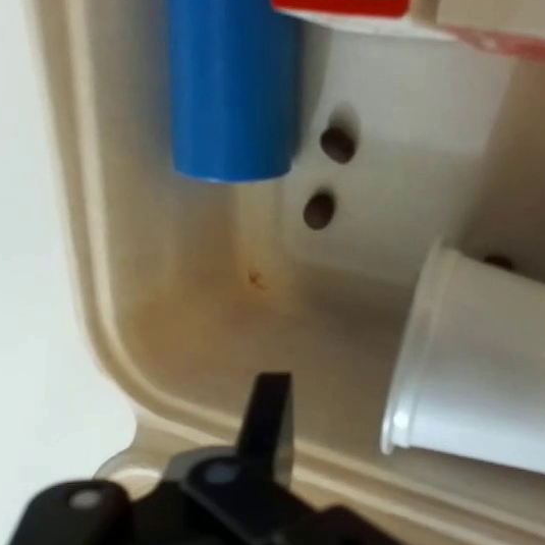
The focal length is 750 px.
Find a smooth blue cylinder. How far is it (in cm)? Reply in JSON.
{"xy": [233, 40], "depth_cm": 16.6}
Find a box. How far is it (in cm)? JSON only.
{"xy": [523, 7], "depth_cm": 12.8}
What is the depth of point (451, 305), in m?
0.142
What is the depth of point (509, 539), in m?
0.163
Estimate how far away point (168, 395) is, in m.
0.199
